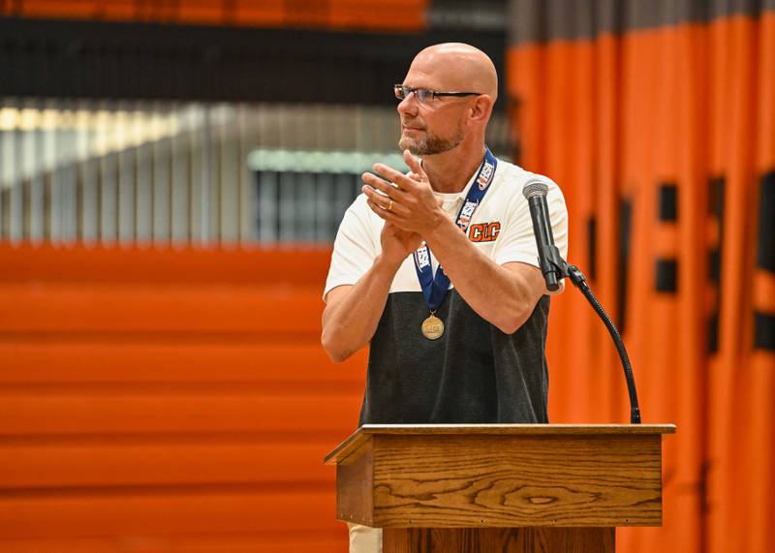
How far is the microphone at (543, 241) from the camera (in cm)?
695.5
